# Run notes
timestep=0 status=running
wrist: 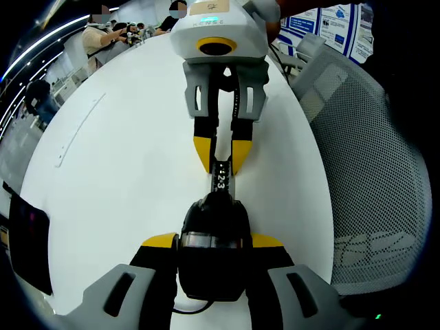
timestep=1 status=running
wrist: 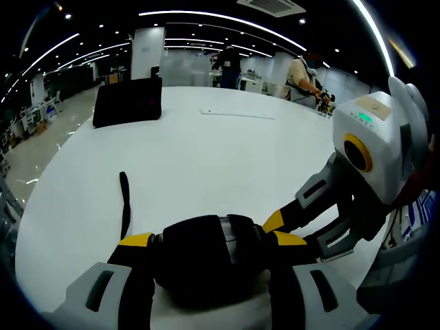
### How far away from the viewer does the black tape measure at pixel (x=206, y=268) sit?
65 mm.

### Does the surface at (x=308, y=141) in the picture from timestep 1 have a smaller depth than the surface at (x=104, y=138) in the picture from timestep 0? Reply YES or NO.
NO.

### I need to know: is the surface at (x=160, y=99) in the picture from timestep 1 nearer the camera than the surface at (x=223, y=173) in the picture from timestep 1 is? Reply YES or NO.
NO.

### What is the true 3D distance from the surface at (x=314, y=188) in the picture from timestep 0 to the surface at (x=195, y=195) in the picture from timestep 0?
170 mm.

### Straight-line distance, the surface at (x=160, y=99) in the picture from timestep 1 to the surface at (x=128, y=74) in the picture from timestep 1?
4731 mm.

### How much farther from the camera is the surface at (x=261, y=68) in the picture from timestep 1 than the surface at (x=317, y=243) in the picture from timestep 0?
4982 mm.

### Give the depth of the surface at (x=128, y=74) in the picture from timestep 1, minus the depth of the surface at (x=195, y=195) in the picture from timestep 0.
3048 mm.

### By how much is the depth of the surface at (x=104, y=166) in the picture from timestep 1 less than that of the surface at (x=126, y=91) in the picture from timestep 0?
120 mm.

